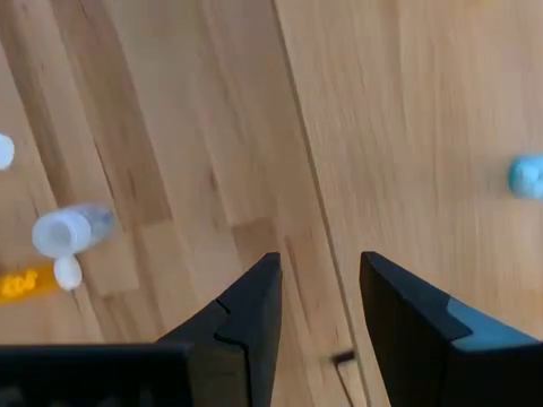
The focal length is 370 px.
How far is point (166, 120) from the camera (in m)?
0.305
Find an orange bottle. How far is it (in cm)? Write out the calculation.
Position in the image: (50, 277)
Endpoints: (30, 268), (36, 295)
Size in the image = sqrt((36 - 30)^2 + (295 - 268)^2) = 28 px
Real size ≈ 2.3 cm
Distance = focal length * real size / size in the image = 370 * 2.3 / 28 = 30.4 cm
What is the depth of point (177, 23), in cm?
29.8
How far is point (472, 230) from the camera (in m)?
0.193
